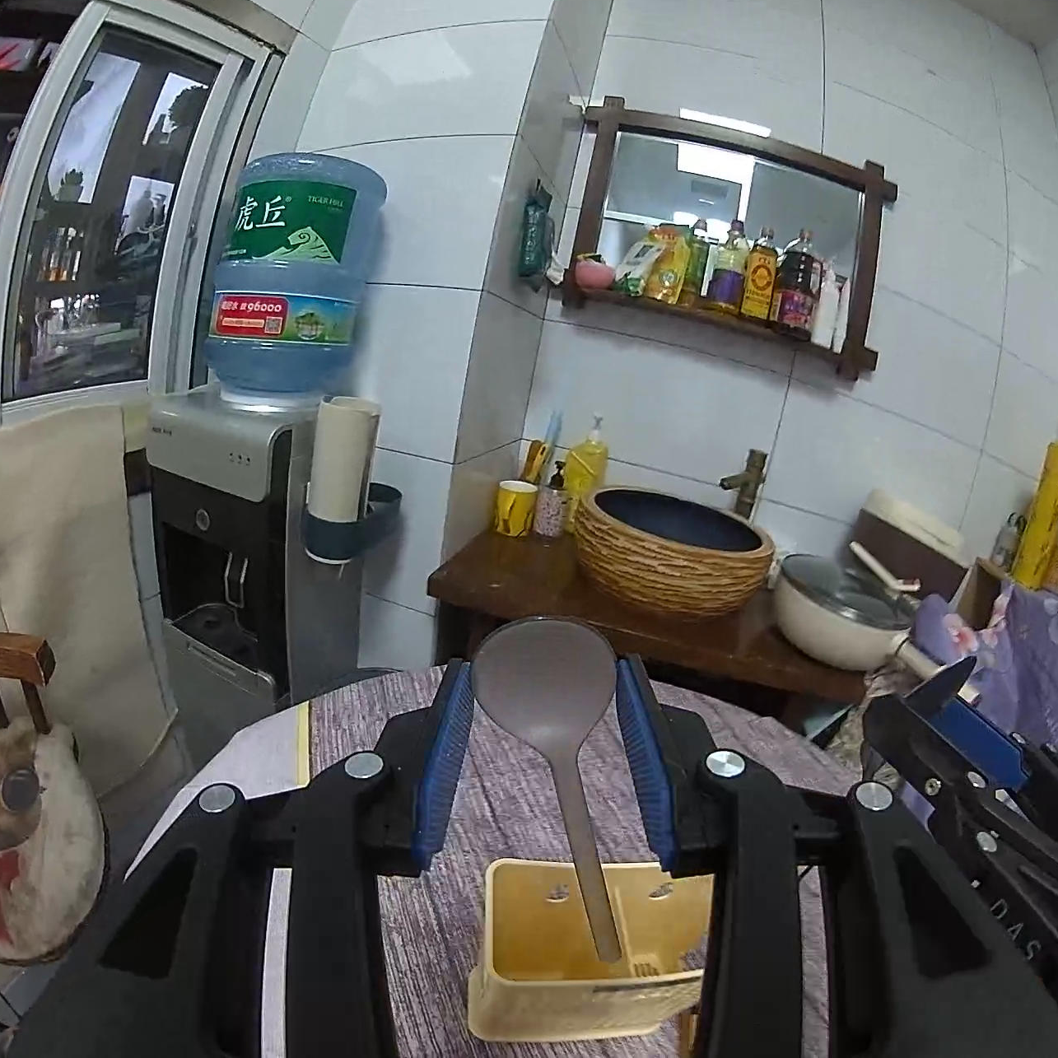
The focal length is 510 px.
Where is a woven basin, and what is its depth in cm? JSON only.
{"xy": [659, 550], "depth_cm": 76.2}
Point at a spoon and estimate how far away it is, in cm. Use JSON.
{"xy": [544, 677], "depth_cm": 12.0}
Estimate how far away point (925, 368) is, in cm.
90.8
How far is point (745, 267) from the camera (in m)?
0.900
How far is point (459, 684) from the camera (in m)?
0.108
